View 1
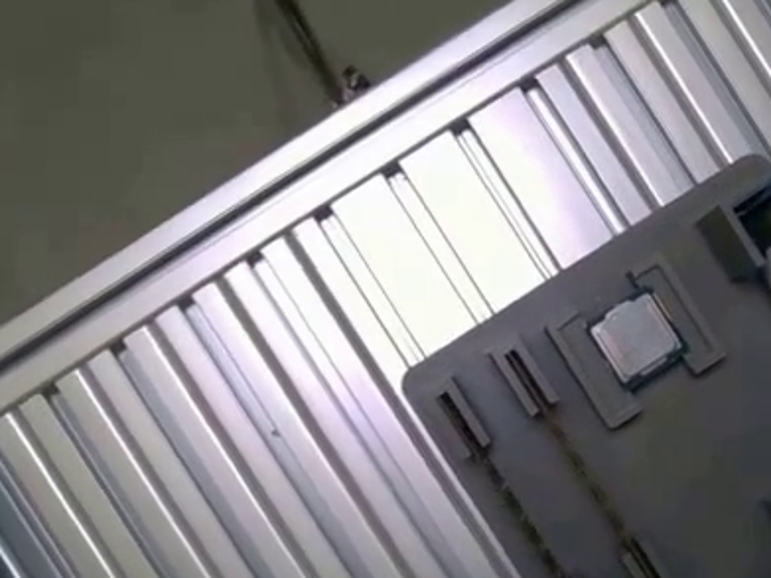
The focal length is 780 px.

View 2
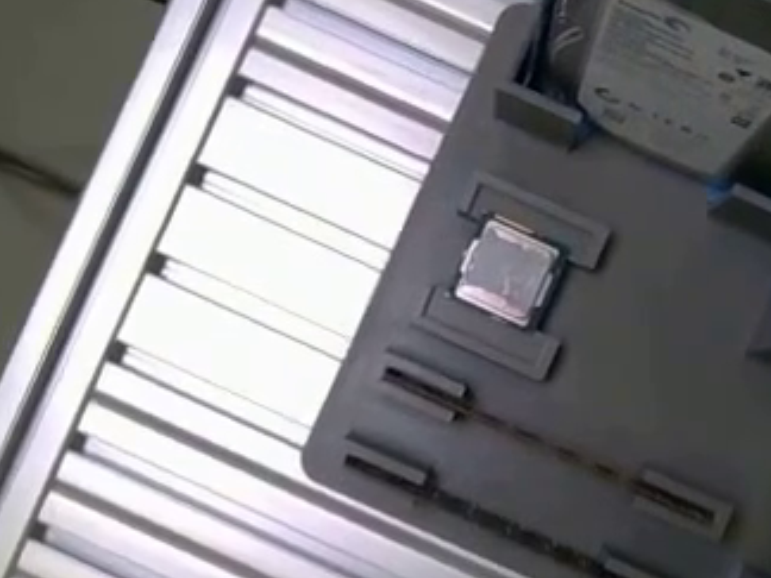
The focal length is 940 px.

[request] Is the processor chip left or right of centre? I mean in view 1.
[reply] Right.
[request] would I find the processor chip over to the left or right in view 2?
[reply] Right.
